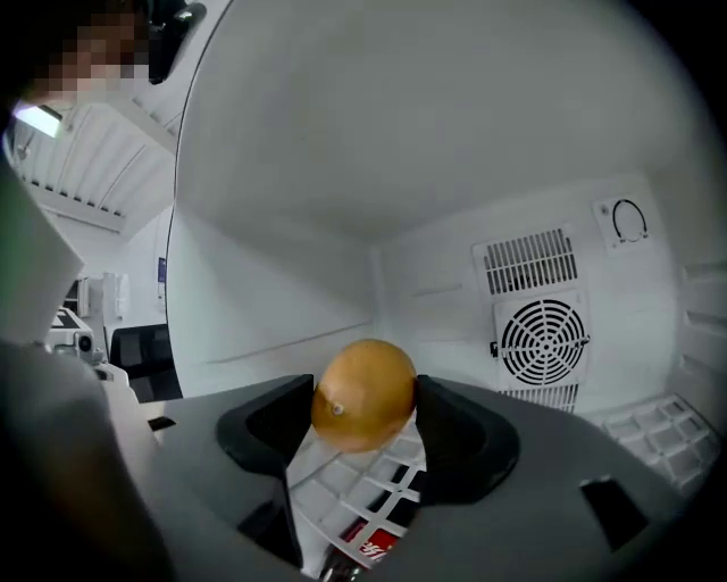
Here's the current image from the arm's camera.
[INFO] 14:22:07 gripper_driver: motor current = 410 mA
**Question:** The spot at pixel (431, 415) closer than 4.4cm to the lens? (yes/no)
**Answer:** no

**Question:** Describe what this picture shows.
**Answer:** A gripper with black fingertips holds a round orange-yellow fruit inside a white, fridge-like compartment with vents and white racks, with part of a room visible on the left.

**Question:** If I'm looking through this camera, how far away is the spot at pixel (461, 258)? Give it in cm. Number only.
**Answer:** 15.6

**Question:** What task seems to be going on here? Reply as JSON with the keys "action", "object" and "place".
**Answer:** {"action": "holding a piece of fruit, either putting it in or taking it out", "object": "round orange-yellow fruit", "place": "white fridge-like compartment"}

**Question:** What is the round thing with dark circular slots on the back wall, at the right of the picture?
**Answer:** It is a round vent or fan grille set in the white wall.

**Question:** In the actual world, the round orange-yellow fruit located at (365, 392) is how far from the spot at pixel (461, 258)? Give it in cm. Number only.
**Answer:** 14.9

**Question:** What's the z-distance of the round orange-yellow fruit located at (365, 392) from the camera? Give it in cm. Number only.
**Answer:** 7.5

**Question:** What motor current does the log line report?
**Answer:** The log line reports a motor current of 410 mA.

